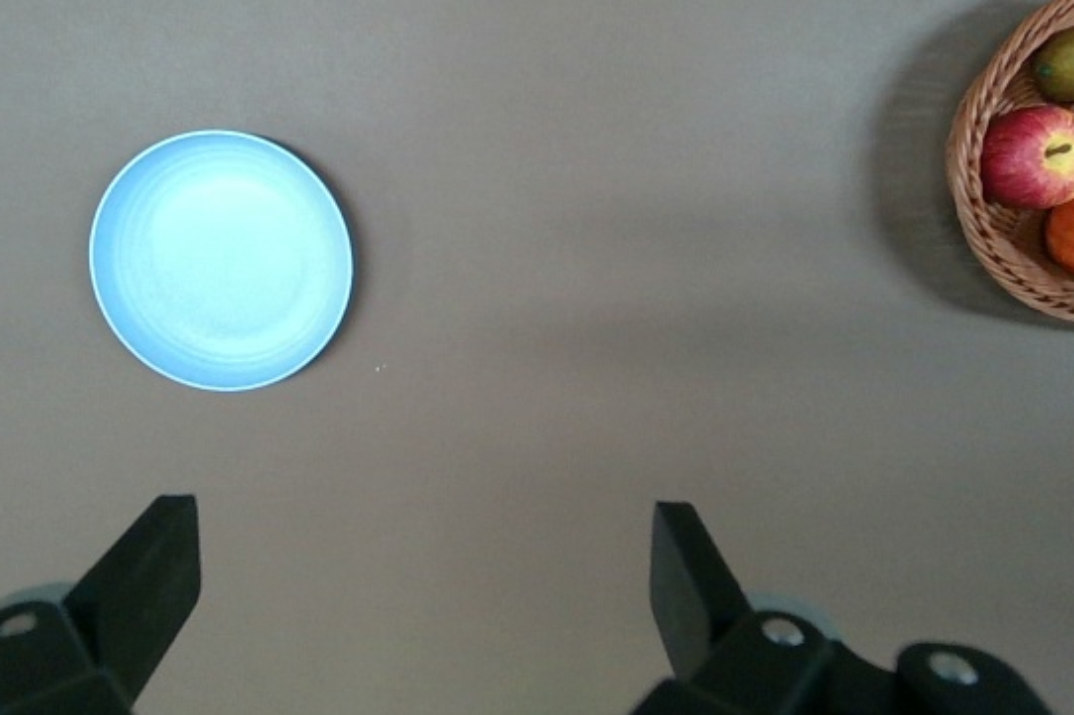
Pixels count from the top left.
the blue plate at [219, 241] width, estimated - 20.0 cm.
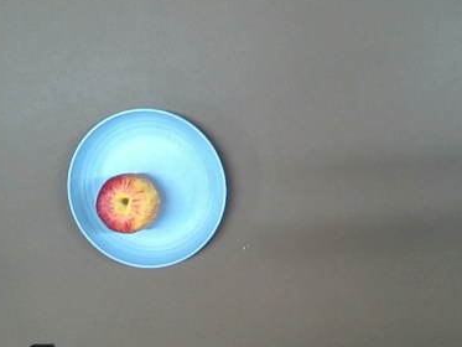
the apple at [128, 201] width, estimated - 7.3 cm.
